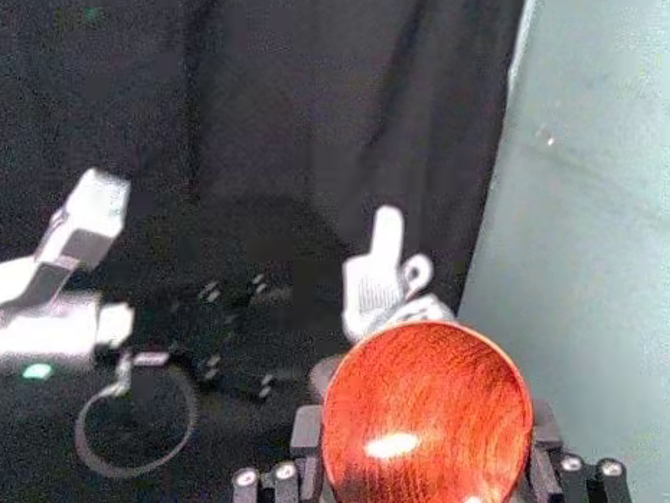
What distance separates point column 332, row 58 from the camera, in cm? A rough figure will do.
Around 85 cm

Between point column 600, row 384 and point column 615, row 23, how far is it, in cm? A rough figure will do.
Around 54 cm

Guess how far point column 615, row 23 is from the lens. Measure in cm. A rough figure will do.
Around 74 cm

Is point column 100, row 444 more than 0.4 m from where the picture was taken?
Yes

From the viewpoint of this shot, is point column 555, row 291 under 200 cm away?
Yes

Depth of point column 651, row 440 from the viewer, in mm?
Around 803 mm

